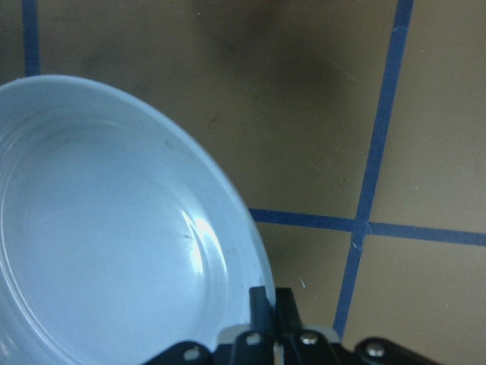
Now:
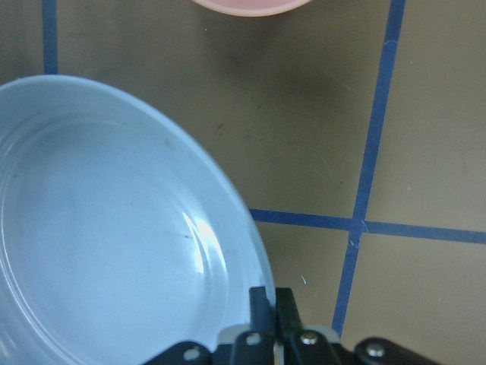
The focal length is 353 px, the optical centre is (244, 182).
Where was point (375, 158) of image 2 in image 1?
[381, 155]
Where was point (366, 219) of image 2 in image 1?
[370, 220]
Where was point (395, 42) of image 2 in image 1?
[405, 28]
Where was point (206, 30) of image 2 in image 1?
[199, 14]
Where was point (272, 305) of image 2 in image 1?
on the gripper
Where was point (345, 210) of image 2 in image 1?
[347, 210]
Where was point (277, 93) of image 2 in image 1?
[276, 84]
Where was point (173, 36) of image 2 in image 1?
[163, 21]
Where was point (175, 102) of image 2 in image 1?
[165, 92]
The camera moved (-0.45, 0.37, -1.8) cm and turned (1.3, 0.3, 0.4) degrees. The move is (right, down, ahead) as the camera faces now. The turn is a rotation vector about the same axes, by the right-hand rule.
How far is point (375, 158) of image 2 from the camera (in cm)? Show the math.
Match in image 1: (381, 155)
Lens distortion: small
Without the rotation = (381, 155) rotated by (-1.3, -0.3, -0.4) degrees = (379, 162)
Shift in x = 379 - 375 = 4 px, too small to triangulate
Depth by eye ≈ 26.6 cm
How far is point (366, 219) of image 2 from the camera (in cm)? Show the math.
Match in image 1: (370, 220)
Lens distortion: small
Without the rotation = (370, 220) rotated by (-1.3, -0.3, -0.4) degrees = (369, 227)
Shift in y = 227 - 219 = 8 px, too small to triangulate
Depth by eye ≈ 27.8 cm
